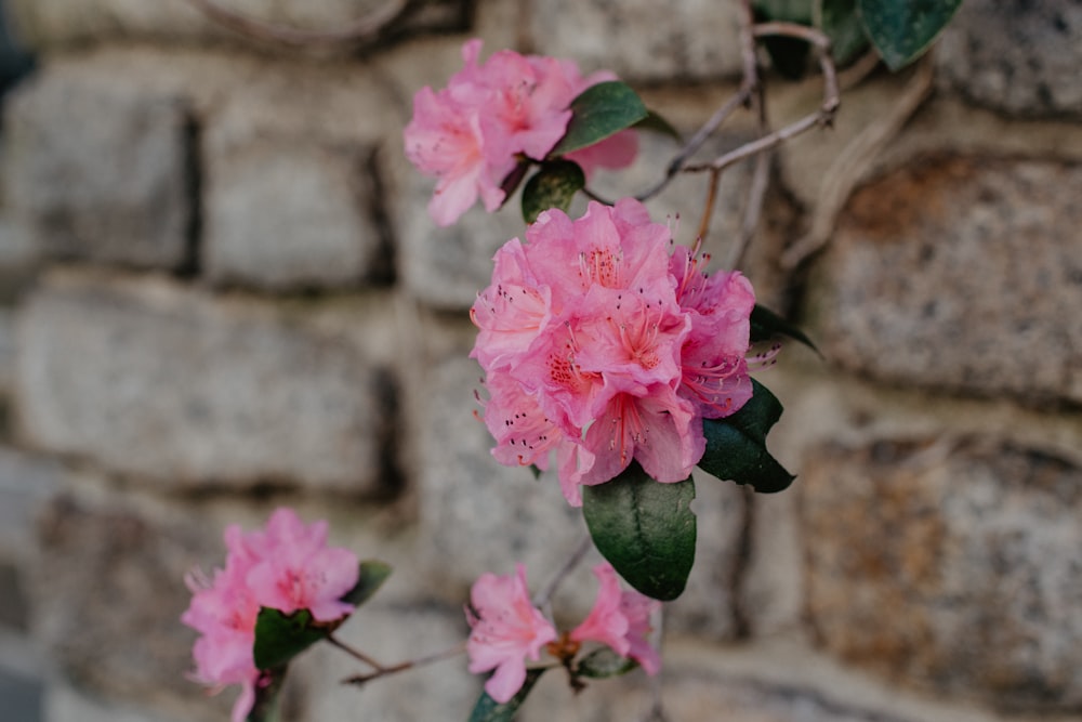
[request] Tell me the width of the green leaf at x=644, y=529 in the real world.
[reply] Approx. 3.2 cm.
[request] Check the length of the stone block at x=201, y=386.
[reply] Approx. 18.7 cm.
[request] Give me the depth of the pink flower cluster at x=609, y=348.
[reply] Approx. 46.4 cm.
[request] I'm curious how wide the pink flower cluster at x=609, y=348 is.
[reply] Approx. 8.6 cm.
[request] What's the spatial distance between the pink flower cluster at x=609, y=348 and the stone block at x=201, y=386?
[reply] Approx. 37.2 cm.
